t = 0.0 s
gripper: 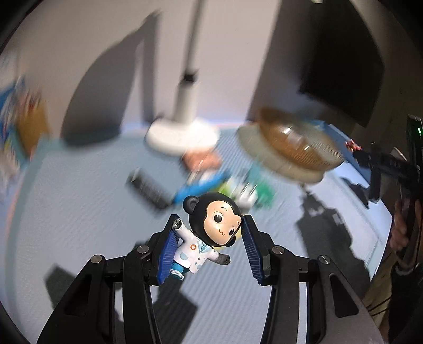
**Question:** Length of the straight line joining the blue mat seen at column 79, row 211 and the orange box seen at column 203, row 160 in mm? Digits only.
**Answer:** 225

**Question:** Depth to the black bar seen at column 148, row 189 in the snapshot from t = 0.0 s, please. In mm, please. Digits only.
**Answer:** 229

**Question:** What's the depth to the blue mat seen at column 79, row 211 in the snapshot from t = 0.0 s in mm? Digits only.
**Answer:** 178

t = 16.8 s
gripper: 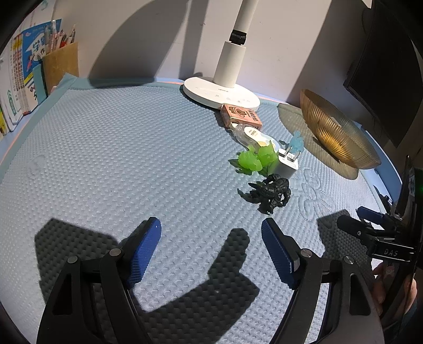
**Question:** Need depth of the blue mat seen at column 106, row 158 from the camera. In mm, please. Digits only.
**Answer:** 144

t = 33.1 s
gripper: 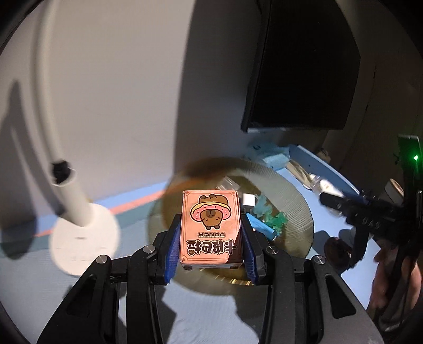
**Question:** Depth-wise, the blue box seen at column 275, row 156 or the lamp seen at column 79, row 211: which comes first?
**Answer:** lamp

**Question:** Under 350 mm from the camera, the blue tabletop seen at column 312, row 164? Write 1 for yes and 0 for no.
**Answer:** 0

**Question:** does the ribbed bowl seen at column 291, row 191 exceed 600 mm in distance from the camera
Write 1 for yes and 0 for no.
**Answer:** 0

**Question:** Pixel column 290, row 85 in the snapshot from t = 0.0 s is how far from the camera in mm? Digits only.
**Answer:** 463

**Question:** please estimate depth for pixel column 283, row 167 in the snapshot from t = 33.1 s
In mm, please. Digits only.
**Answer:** 519

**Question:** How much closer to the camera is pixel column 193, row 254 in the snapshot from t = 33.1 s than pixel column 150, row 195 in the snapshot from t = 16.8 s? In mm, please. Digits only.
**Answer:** 38

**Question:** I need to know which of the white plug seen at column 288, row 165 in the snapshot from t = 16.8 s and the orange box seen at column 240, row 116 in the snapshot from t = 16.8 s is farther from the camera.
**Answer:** orange box

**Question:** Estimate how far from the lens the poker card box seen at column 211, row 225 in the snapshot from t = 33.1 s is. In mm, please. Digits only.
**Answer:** 106

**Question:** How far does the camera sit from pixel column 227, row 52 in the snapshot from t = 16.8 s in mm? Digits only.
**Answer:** 250

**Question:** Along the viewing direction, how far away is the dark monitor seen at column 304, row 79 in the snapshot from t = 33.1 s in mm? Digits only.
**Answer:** 282

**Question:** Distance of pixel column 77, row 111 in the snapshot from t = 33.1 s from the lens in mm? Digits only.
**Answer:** 185

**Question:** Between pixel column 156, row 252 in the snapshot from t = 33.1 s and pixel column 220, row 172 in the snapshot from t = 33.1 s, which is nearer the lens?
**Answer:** pixel column 156, row 252 in the snapshot from t = 33.1 s

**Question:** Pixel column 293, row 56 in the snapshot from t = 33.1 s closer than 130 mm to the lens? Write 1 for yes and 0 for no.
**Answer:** 0

